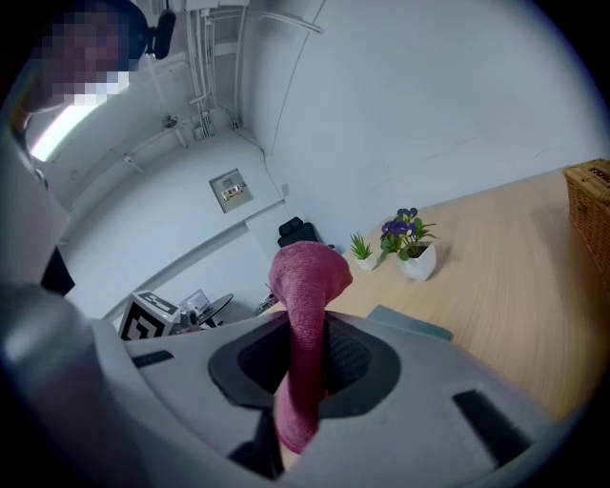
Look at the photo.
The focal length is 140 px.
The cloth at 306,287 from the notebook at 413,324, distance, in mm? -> 222 millimetres
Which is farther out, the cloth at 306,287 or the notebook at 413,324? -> the notebook
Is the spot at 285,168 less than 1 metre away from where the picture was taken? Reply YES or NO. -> NO
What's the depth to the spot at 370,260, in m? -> 0.429 metres
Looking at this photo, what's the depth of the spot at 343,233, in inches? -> 61.0 inches
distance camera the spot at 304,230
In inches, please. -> 80.6 inches
